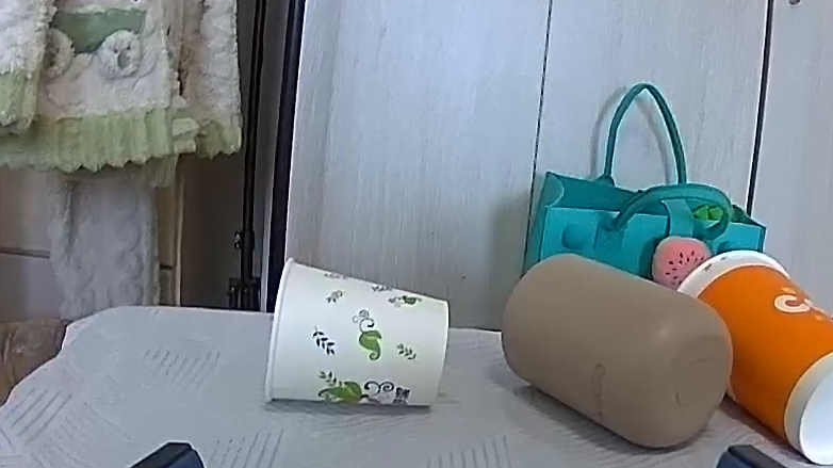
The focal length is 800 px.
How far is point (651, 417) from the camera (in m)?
0.348
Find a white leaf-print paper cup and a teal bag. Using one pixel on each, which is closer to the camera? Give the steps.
White leaf-print paper cup: pixel (349, 341), depth: about 35.2 cm
Teal bag: pixel (599, 221), depth: about 92.7 cm
Depths: 35.2 < 92.7
Closer: white leaf-print paper cup
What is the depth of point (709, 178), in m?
1.145
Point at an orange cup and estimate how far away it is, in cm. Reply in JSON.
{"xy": [805, 380], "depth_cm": 35.4}
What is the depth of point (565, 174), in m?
1.113
